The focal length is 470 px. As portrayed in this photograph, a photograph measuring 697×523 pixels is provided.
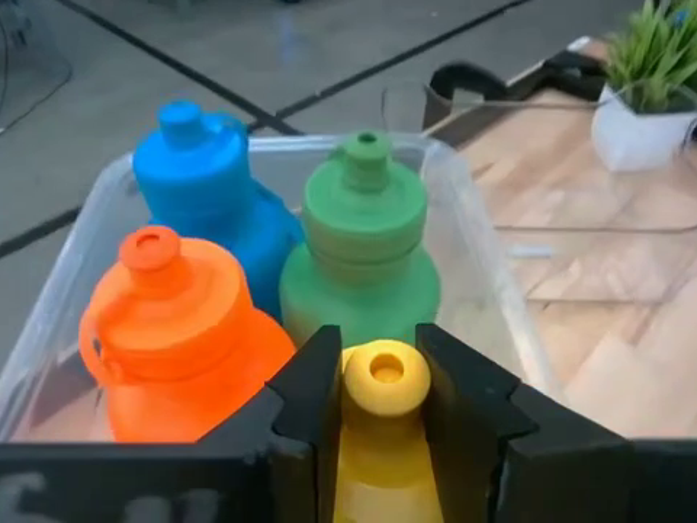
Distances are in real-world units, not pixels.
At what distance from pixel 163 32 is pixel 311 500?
132.51 inches

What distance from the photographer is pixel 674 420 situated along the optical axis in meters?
0.305

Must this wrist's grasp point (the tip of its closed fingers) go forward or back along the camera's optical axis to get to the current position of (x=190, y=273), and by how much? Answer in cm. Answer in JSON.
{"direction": "forward", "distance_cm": 2.5}

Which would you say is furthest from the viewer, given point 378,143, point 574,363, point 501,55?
point 501,55

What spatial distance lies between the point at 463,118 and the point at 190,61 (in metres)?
2.476

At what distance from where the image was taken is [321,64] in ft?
8.429

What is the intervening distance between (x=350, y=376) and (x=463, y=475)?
0.085 feet

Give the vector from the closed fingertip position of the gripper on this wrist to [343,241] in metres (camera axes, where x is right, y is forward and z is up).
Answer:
(-0.009, 0.052, 0.027)

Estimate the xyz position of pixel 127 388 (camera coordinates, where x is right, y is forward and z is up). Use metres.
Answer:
(-0.065, 0.136, -0.037)

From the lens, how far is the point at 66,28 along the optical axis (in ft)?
9.580

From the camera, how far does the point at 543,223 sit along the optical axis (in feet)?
1.434

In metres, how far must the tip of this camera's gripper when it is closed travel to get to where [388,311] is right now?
0.069

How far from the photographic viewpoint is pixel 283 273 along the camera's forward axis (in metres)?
0.205

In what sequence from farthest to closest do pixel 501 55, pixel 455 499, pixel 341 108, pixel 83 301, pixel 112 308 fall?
pixel 501 55, pixel 341 108, pixel 83 301, pixel 112 308, pixel 455 499

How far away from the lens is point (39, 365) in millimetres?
168

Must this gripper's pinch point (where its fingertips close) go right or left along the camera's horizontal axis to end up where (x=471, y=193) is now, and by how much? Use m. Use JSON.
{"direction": "right", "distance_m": 0.051}

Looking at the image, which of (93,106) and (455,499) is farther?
(93,106)

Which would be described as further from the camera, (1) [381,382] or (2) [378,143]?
(2) [378,143]

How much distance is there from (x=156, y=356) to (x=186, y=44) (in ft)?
10.118

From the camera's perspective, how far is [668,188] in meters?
0.473

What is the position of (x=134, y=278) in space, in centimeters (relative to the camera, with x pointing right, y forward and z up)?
(-5.8, 12.6, -0.5)

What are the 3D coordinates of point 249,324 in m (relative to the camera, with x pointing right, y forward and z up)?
(-0.031, 0.148, -0.020)

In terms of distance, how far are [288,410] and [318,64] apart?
2736 millimetres

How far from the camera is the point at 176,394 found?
0.135 m

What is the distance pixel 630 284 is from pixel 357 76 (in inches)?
90.89

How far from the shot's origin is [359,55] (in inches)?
103.83

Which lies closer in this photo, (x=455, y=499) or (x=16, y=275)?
(x=455, y=499)
